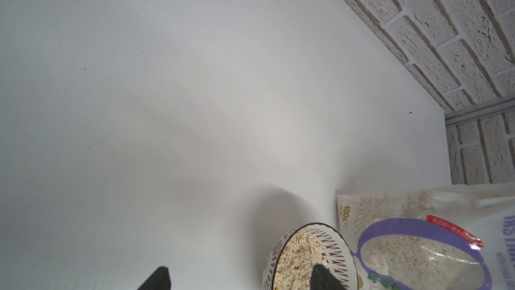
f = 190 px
Please tell me the depth of the bowl at (269, 261) as seen from the camera. Measure in centimeters. Leave out the unit.
18
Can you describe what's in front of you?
I see a mostly bare white surface with a patterned container of pale grains and a plastic bag with a purple design near the lower right, next to a white brick-patterned wall, and dark gripper tips at the bottom edge.
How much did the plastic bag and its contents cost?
I can't tell what it cost from this picture.
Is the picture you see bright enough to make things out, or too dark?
It's bright enough to make things out, though the lighting is a little uneven.
